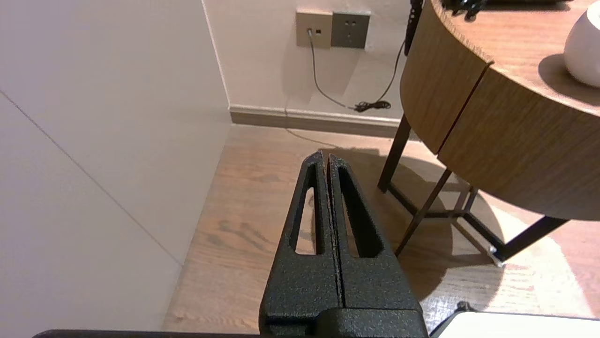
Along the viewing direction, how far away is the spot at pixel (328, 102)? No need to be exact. around 106 centimeters
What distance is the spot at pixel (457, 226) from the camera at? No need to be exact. around 91 centimeters
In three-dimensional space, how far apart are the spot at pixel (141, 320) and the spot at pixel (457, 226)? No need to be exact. around 87 centimeters
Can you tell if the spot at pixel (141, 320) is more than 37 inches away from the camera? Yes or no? no
